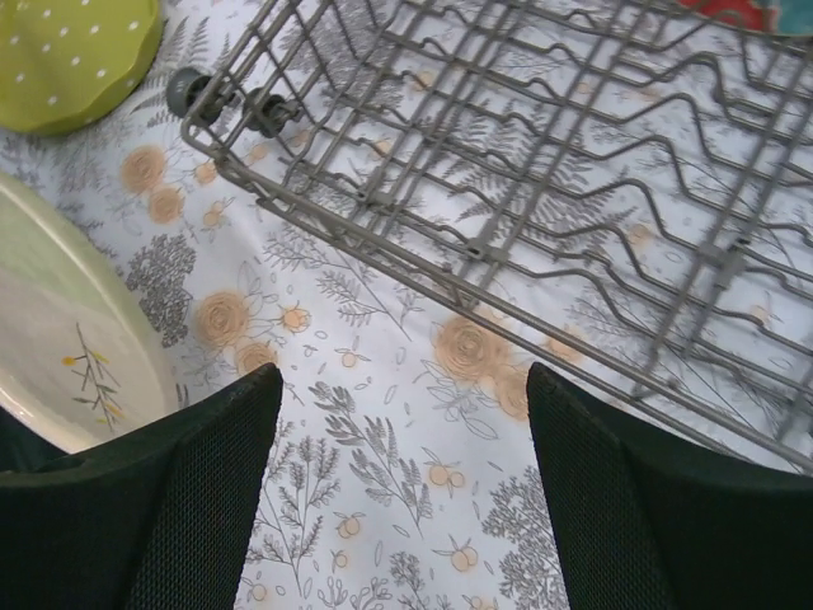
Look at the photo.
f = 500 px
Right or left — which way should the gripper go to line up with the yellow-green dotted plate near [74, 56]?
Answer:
left
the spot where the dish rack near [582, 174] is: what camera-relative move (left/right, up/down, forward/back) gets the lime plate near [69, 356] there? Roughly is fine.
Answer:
29 centimeters right; 11 centimeters up; 6 centimeters forward
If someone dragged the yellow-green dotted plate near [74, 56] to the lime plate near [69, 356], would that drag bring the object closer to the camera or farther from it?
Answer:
closer
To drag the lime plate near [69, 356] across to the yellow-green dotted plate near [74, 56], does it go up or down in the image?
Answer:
up
